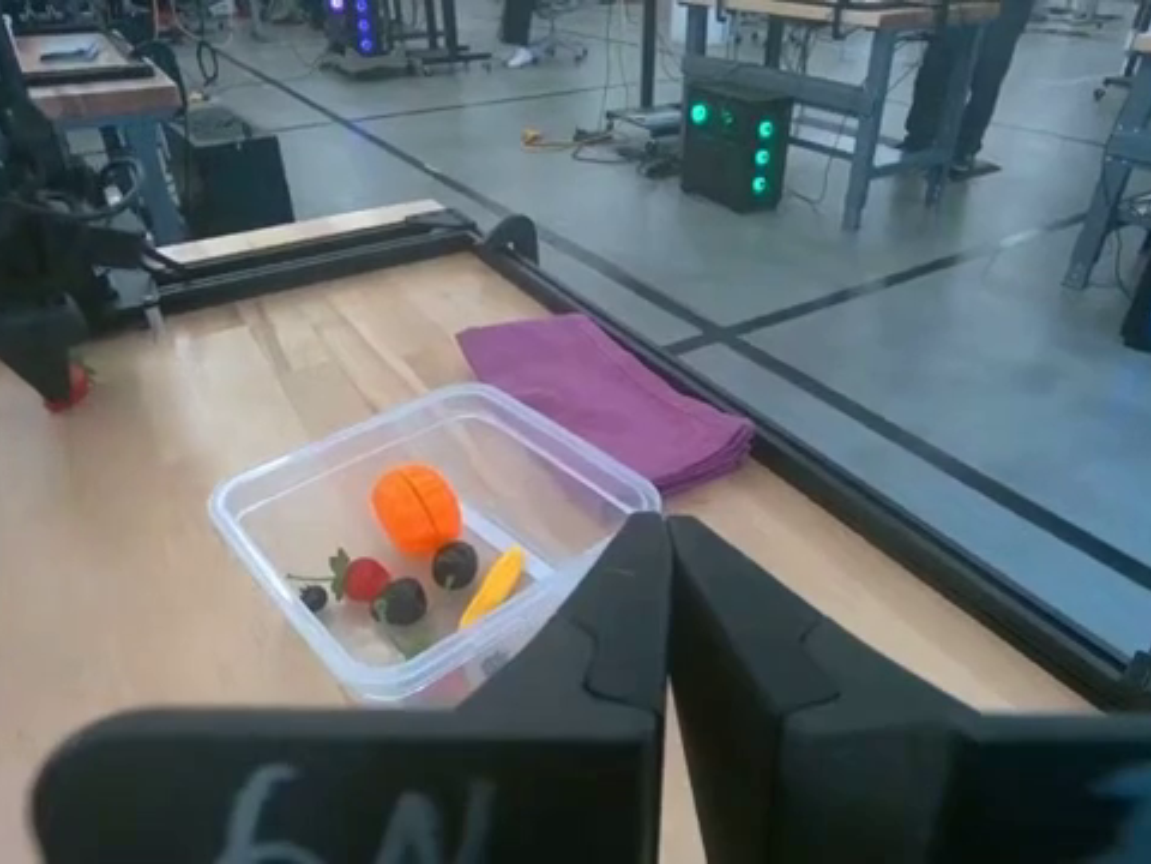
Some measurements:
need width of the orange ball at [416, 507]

0.043 m

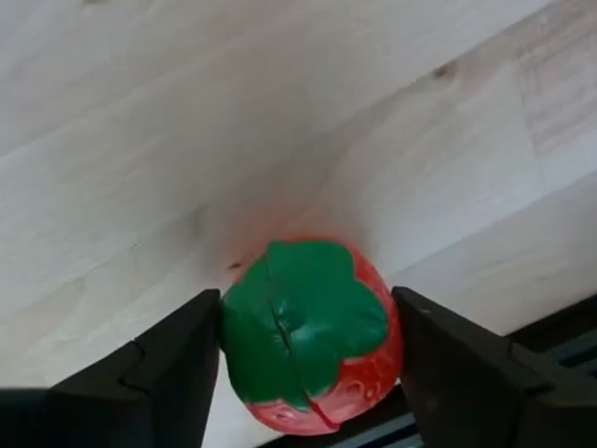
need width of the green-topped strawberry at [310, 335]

0.039 m

